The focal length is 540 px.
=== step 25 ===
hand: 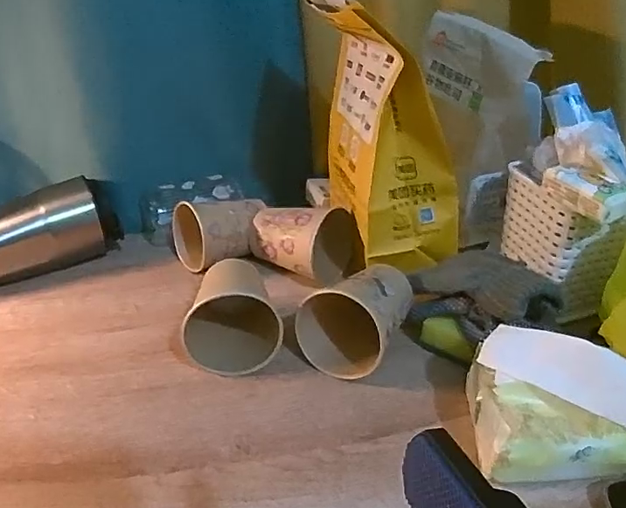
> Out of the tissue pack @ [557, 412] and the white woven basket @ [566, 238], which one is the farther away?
The white woven basket.
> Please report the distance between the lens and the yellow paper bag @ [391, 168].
446 mm.
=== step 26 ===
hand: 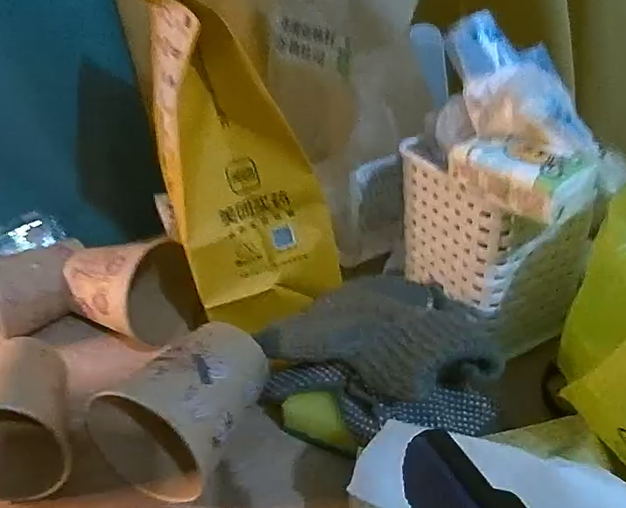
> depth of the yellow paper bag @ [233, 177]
305 mm.
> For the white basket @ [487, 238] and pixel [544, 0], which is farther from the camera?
Pixel [544, 0].
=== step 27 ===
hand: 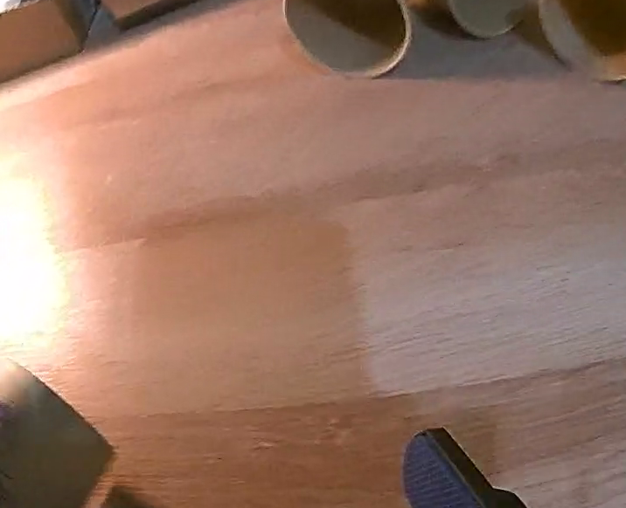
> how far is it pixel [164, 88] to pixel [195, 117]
51 mm.
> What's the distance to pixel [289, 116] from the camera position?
297 mm.
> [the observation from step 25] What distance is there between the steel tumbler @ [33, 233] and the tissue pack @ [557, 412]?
472 mm.
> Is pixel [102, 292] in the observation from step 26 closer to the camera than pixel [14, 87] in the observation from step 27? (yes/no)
Yes.
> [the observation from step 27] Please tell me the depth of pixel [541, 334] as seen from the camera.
191 mm.
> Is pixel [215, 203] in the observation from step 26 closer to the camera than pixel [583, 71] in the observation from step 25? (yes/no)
Yes.
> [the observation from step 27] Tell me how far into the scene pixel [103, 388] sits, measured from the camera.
208 mm.
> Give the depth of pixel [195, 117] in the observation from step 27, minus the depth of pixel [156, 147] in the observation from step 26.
-175 mm.
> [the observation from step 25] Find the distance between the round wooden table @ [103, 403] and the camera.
360 mm.
